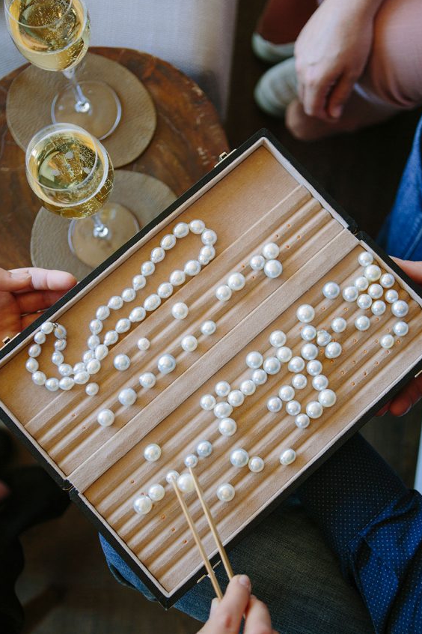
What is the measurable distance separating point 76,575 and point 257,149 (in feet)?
3.34

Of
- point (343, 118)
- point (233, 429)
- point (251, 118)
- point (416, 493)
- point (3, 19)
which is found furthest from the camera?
point (251, 118)

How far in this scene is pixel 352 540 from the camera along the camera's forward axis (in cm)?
76

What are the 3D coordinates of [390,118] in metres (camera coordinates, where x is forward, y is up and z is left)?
(1.38, 0.49, -0.44)

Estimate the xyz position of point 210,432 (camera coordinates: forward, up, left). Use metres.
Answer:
(0.60, -0.13, 0.00)

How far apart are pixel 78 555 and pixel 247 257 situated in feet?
2.98

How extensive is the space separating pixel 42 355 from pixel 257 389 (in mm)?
244

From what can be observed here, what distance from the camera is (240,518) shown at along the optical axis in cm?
59

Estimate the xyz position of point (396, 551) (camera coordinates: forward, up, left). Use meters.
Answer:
(0.73, -0.31, -0.25)

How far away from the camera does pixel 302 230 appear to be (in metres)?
0.64

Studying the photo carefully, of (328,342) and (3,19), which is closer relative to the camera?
(328,342)

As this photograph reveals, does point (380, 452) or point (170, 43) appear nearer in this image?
point (170, 43)

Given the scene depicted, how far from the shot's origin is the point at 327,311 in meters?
0.63

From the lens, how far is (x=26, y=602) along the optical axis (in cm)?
120

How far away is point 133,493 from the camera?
1.95ft

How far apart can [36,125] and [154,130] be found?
0.18m

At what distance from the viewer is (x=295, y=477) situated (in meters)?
0.60

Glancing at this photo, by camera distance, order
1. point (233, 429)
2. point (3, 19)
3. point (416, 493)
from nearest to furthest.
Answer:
point (233, 429) < point (416, 493) < point (3, 19)

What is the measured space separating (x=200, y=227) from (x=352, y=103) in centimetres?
67

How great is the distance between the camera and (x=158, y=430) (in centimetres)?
61

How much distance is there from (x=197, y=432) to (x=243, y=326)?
0.13 metres

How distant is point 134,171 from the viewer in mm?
860

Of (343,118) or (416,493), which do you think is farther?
(343,118)
